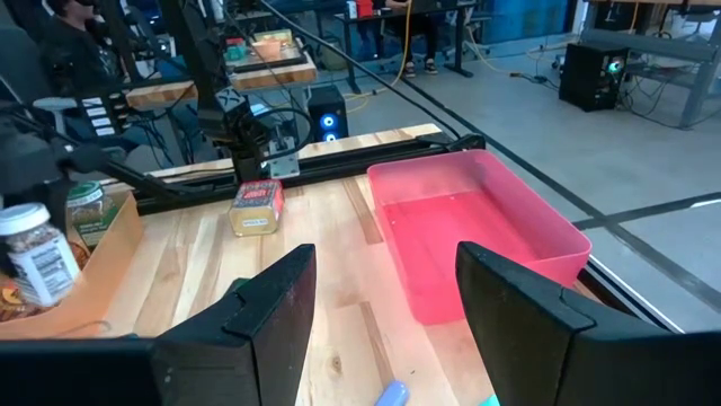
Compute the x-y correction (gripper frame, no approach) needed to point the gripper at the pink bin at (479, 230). Right by 15.7 cm, then down by 16.3 cm.
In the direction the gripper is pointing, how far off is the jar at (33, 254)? 22.2 cm.
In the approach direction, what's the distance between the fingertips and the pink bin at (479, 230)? 38.0 cm.
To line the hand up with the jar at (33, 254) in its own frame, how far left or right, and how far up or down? Left by 33.5 cm, then down by 11.7 cm.
